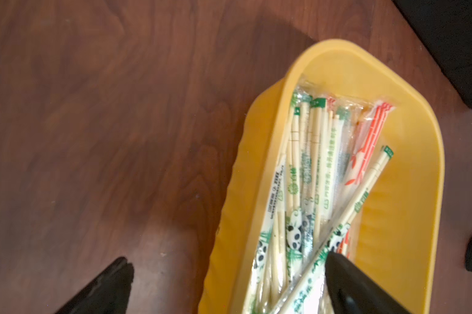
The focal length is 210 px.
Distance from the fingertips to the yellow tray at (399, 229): 18.2cm.
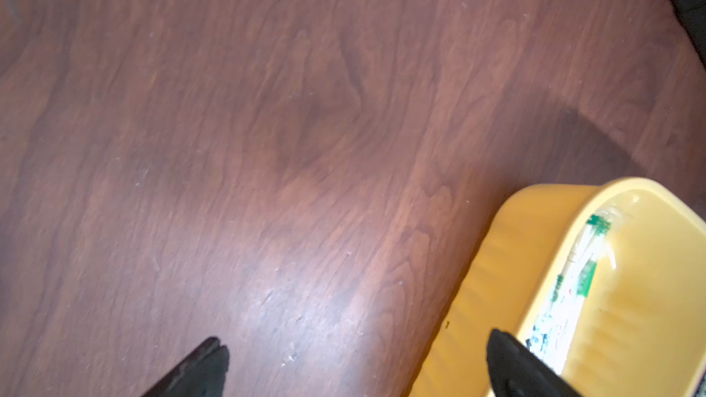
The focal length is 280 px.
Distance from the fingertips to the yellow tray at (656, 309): 24.8cm.
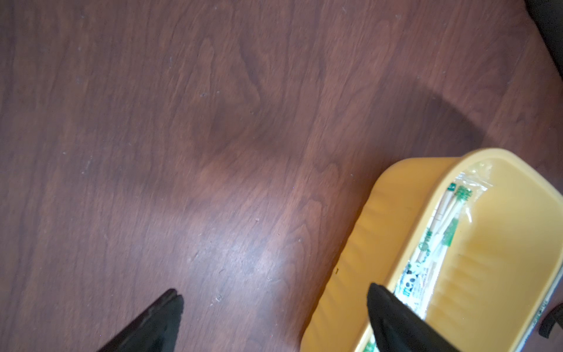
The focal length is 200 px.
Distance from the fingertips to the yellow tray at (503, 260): 23.1cm.
